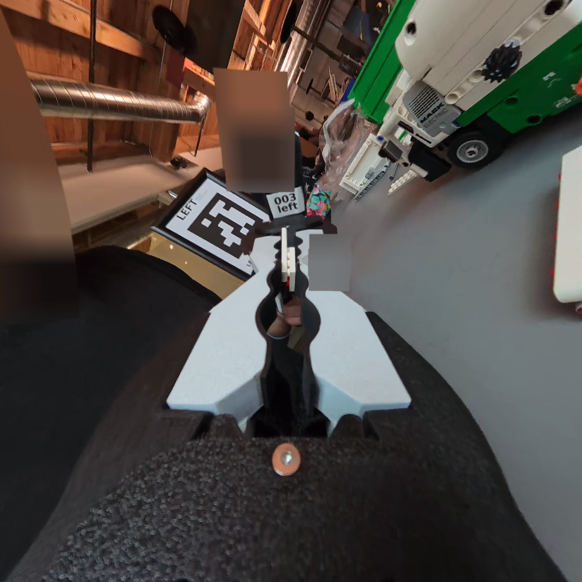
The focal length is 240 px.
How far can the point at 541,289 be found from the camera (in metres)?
0.104

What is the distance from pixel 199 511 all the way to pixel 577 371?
120 millimetres

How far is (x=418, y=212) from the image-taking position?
23.0 cm

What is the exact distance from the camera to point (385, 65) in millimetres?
406

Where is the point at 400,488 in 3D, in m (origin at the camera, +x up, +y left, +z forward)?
(-0.037, -0.020, 0.045)

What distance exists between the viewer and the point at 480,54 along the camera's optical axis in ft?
0.384

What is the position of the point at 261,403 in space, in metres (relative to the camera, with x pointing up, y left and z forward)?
(-0.034, 0.009, 0.074)

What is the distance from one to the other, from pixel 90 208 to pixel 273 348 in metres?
3.005

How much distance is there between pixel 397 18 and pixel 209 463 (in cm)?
58.4

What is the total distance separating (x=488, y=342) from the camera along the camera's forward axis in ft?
0.373

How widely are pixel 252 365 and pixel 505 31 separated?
0.569ft

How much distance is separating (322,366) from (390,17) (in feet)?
1.806

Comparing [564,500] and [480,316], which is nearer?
[564,500]

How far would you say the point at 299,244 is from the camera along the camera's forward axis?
20.5cm

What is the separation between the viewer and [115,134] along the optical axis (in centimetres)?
337.2

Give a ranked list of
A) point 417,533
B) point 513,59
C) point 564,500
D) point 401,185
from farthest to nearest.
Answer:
point 401,185 > point 513,59 > point 564,500 > point 417,533

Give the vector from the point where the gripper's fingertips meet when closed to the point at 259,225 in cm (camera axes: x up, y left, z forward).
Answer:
(5.4, 3.3, 10.7)

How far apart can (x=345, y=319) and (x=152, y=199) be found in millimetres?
3718

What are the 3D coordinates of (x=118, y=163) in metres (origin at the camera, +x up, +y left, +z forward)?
(1.677, 2.281, 3.221)

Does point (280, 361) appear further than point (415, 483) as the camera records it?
Yes

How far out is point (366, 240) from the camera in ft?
1.052

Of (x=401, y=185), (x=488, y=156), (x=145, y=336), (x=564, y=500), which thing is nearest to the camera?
(x=564, y=500)

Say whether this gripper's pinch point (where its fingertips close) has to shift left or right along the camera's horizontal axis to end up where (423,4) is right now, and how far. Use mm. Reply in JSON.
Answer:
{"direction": "right", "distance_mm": 64}

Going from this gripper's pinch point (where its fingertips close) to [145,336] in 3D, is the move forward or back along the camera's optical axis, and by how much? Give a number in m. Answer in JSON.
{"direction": "forward", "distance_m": 0.107}

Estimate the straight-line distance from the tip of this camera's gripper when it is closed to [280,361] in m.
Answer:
0.177

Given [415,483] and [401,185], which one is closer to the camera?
[415,483]

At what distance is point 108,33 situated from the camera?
95.31 inches
